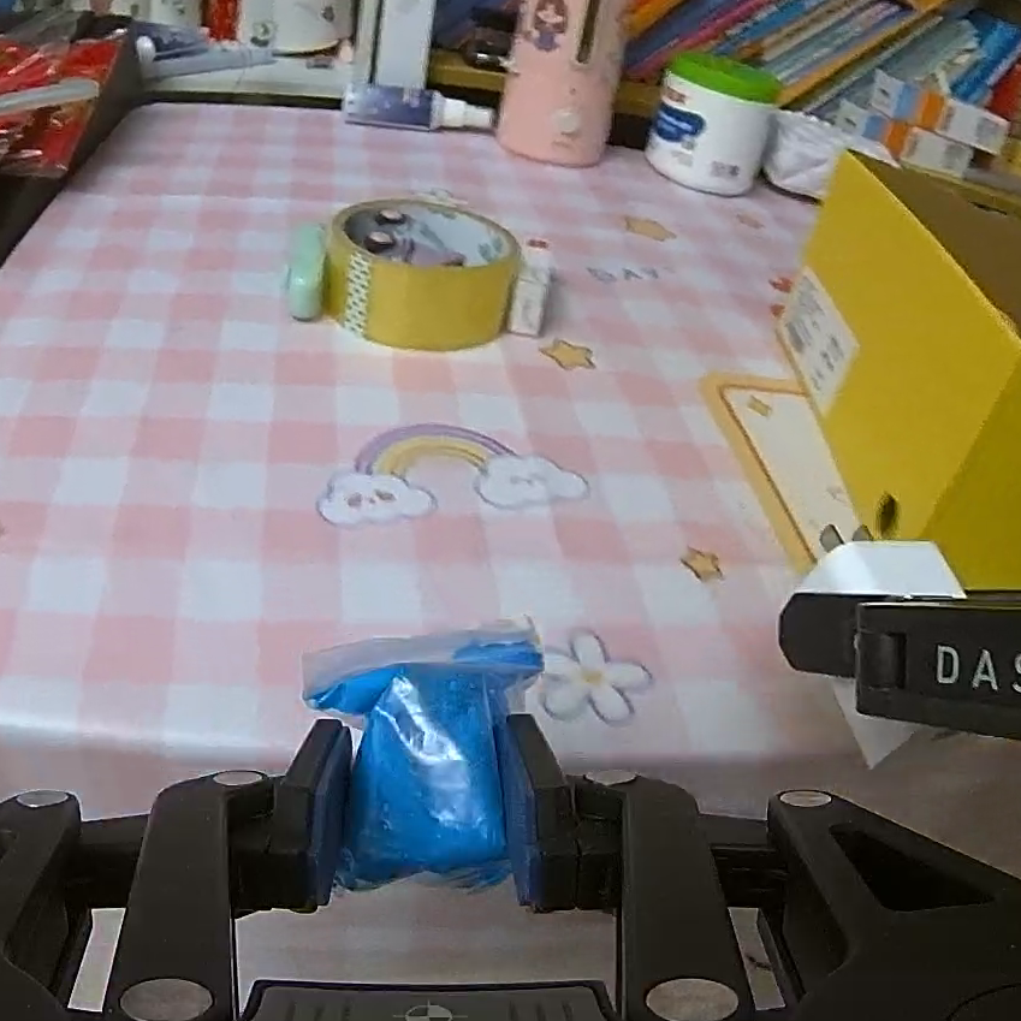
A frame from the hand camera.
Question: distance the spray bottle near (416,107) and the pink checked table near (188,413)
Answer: Approximately 41.3 cm

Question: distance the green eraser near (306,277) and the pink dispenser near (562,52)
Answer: Approximately 32.7 cm

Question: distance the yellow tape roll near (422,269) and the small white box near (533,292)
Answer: Approximately 6.3 cm

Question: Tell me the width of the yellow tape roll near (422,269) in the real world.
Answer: Approximately 8.8 cm

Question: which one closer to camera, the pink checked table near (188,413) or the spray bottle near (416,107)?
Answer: The pink checked table

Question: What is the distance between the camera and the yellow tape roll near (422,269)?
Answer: Approximately 38.6 cm

